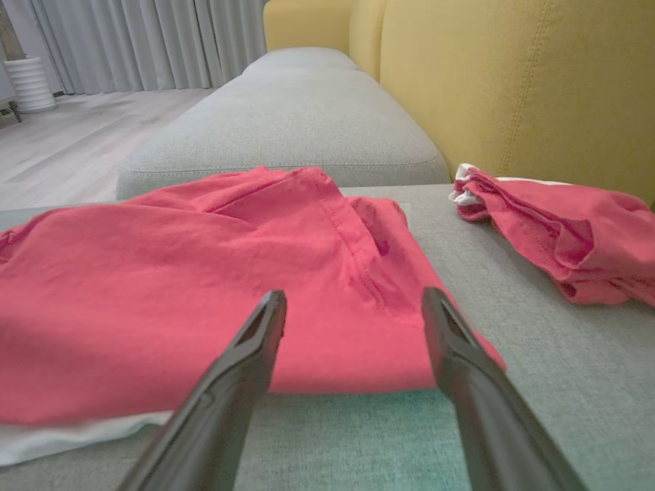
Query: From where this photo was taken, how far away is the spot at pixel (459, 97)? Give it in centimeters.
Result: Roughly 58.3 centimeters
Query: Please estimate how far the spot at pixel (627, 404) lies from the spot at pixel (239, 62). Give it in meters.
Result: Roughly 3.751 meters
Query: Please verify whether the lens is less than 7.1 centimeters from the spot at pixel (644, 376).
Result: No
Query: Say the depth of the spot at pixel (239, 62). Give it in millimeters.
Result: Roughly 3303 millimeters
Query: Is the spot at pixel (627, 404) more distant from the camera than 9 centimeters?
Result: Yes
